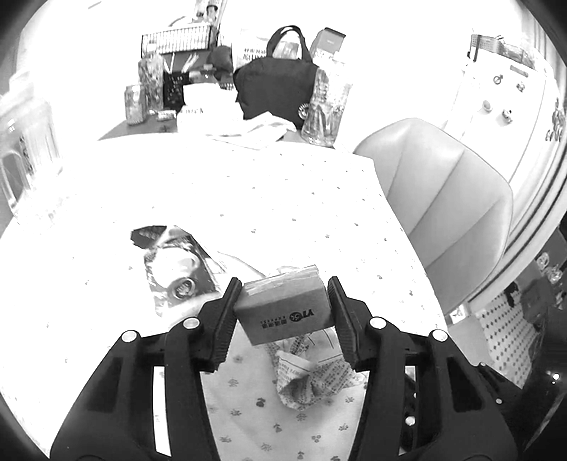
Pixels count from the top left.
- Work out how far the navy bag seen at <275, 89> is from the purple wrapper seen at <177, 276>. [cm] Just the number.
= 48.5
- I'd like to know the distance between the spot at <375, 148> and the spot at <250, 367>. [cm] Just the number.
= 55.4
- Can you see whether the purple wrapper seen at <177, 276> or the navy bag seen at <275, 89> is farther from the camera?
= navy bag
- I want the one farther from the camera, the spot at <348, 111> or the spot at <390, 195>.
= spot at <348, 111>
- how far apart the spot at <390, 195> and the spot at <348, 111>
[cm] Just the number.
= 51.6
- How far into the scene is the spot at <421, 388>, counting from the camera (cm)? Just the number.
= 5.0
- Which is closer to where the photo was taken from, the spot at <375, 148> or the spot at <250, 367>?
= spot at <250, 367>
